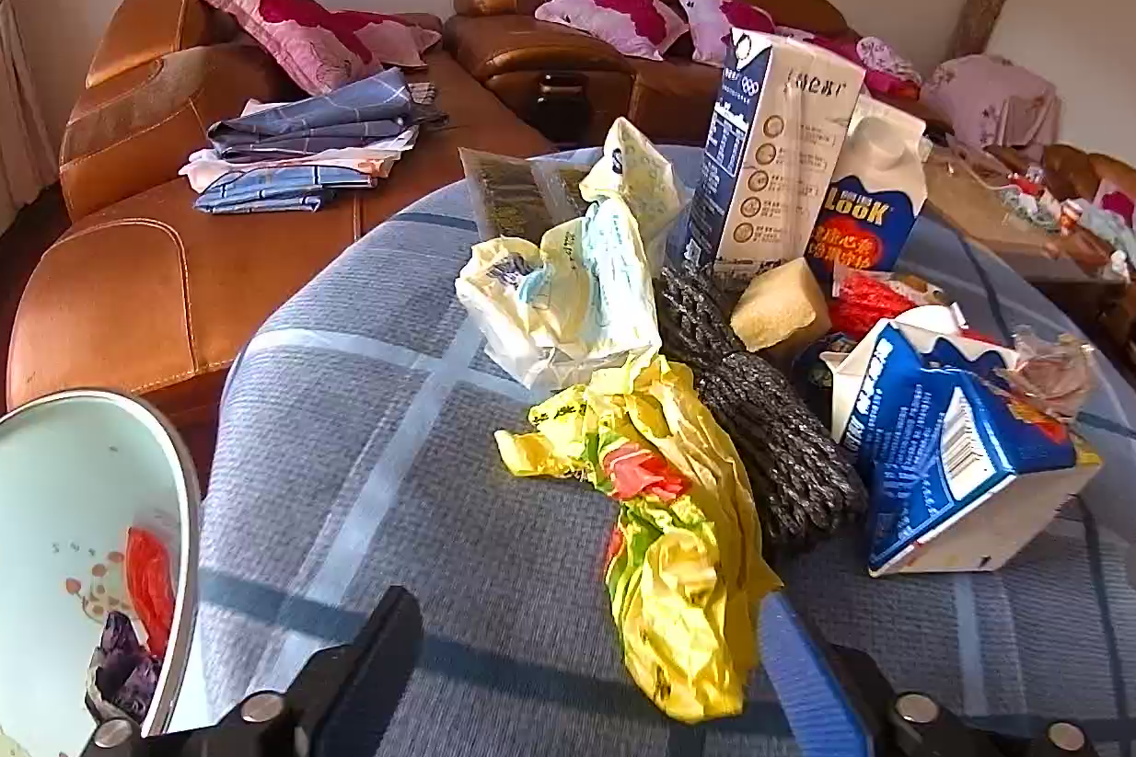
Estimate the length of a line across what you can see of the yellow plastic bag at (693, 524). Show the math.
True size ≈ 4.6 cm
Edges: (604, 578), (750, 491)
Apparent size = √((750 - 604)² + (578 - 491)²) = 170 px
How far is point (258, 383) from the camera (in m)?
0.189
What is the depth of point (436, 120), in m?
0.883
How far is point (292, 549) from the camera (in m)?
0.147
